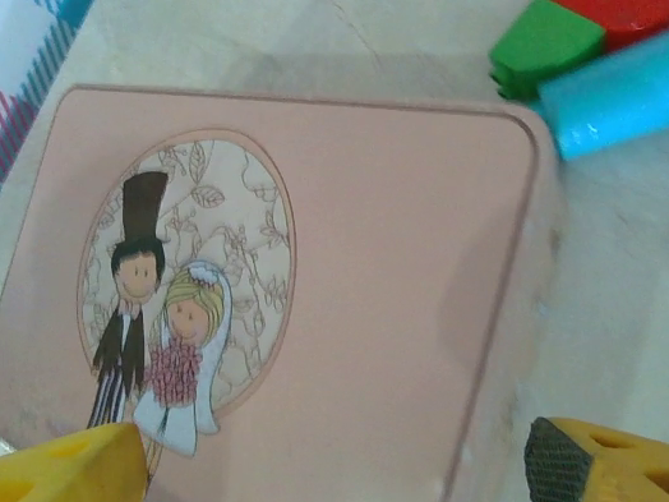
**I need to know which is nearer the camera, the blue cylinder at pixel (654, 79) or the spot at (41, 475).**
The spot at (41, 475)

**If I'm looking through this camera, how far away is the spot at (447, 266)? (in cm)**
14.3 centimeters

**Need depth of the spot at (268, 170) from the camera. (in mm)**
180 millimeters

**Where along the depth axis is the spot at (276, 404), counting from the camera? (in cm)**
16.3 centimeters

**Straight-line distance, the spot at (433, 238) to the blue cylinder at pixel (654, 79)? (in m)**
0.105 meters

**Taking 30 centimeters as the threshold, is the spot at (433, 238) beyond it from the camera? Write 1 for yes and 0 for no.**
0

